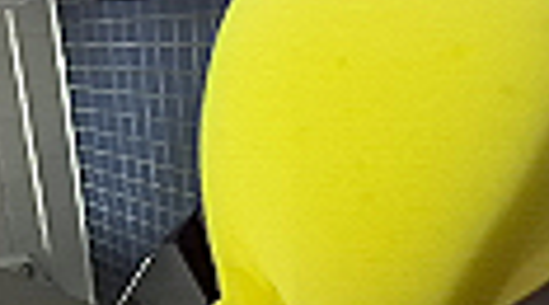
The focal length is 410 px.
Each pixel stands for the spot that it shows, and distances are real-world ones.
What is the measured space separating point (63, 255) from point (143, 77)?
594 mm

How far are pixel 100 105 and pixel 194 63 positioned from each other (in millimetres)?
355

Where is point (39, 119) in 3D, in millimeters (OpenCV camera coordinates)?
(-597, -84, 1040)

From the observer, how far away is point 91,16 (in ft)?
3.117

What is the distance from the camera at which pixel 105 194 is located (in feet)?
3.510

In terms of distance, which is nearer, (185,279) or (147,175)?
(185,279)

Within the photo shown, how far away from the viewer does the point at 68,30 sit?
1017mm

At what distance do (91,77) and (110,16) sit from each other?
0.561 feet

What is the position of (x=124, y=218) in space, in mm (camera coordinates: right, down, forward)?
(-380, 166, 1039)

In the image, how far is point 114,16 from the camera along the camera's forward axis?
35.44 inches

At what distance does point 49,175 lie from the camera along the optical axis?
42.43 inches

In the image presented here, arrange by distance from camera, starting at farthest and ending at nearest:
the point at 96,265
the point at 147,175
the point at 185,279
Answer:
the point at 96,265
the point at 147,175
the point at 185,279

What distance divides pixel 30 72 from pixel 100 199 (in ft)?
1.187

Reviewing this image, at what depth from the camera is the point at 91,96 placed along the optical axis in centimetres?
101.7

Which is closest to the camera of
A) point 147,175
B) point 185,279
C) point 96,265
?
point 185,279

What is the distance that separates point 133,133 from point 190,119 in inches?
7.86

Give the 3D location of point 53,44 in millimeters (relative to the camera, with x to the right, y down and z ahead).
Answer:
(-565, -277, 1046)

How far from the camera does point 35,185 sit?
3.463 ft

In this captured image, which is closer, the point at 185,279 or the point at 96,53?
the point at 185,279

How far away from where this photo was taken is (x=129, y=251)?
1.059 meters

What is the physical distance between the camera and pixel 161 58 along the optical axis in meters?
0.835

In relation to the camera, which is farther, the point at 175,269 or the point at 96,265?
the point at 96,265

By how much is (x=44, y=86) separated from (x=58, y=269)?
1.640ft
